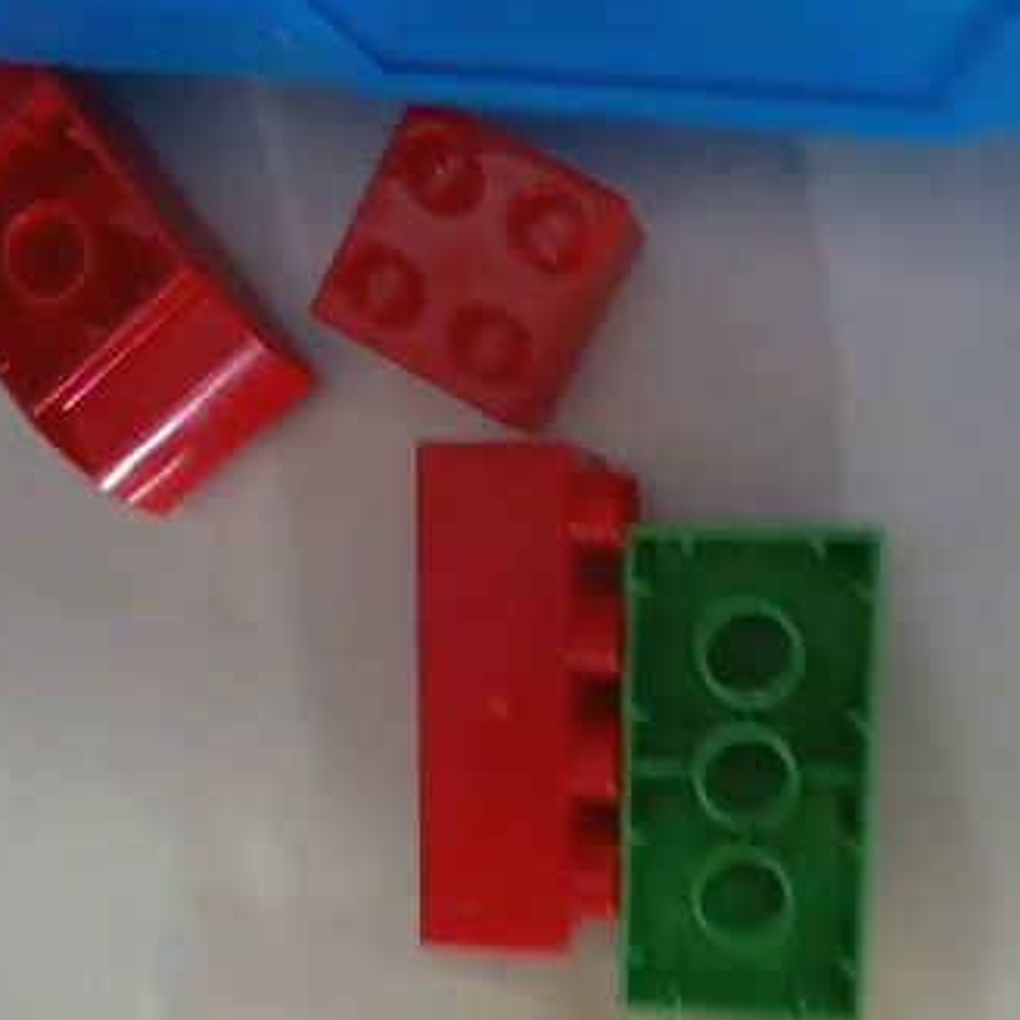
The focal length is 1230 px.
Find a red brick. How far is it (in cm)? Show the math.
Pixel: (511, 698)
Edges: (528, 440), (528, 950)
Span in pixels = 950 − 440 = 510 px
True span ≈ 6.3 cm
Depth = focal length × true span ÷ span in pixels = 1230 × 6.3 ÷ 510 = 15.2 cm
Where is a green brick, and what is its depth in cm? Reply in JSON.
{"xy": [751, 766], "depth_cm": 15.6}
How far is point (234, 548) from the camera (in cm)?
18.5
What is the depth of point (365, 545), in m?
0.181
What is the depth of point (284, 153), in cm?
17.4
